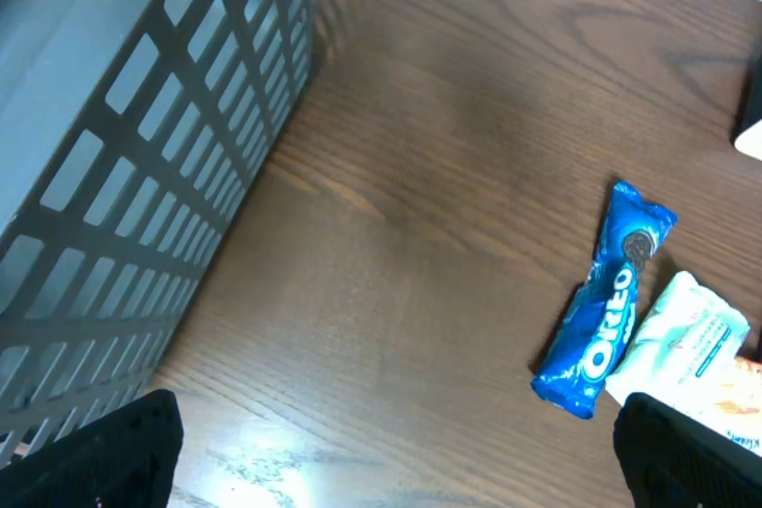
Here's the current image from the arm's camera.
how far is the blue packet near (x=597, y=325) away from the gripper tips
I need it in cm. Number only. 29.1
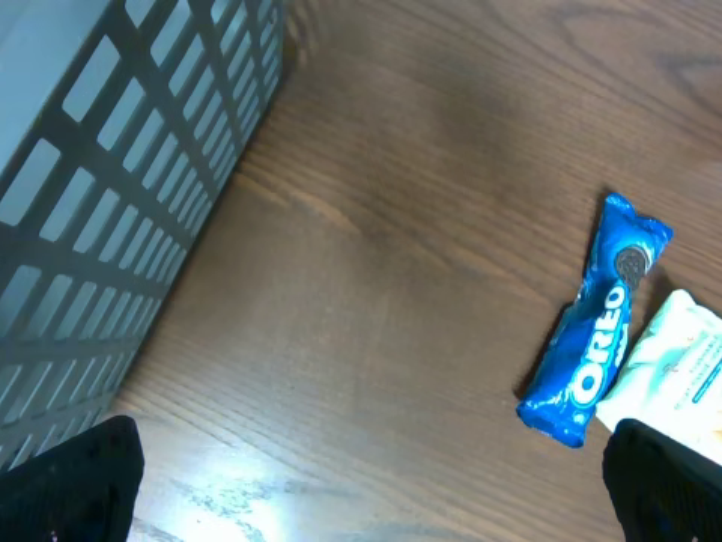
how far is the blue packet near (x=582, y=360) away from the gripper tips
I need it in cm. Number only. 29.0
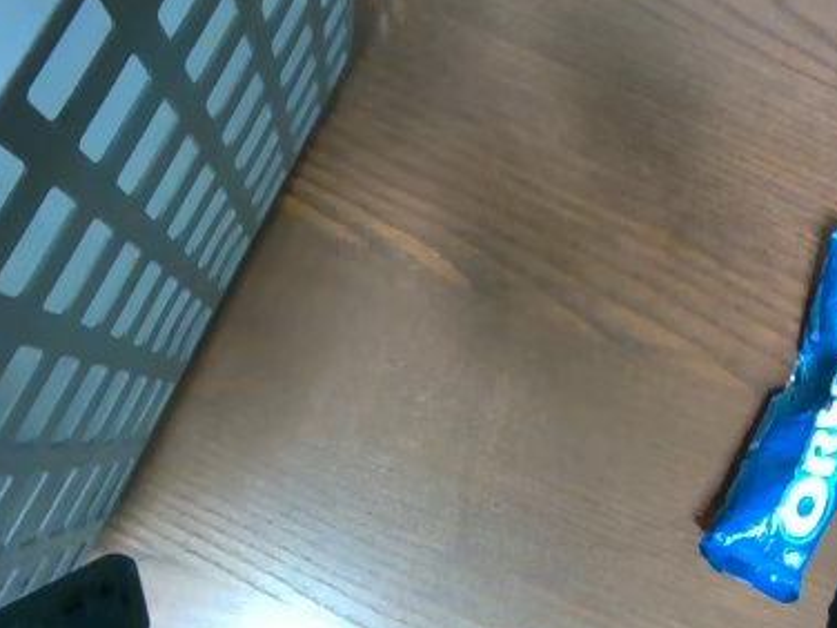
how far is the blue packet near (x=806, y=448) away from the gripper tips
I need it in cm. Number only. 29.3
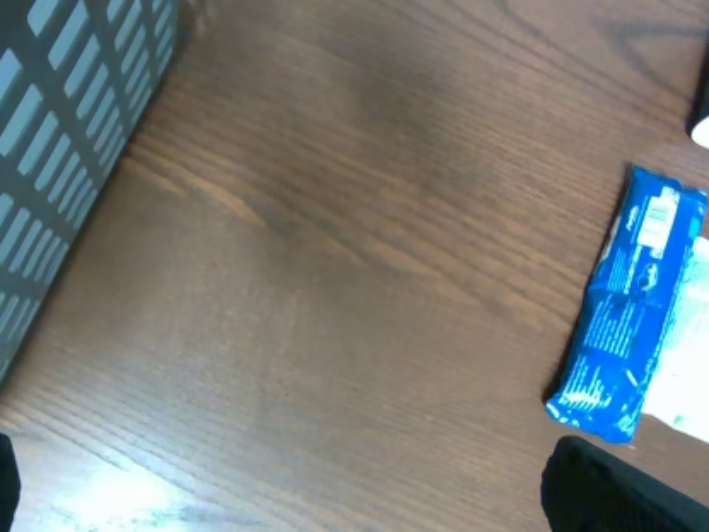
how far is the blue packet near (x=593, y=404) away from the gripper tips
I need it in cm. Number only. 34.5
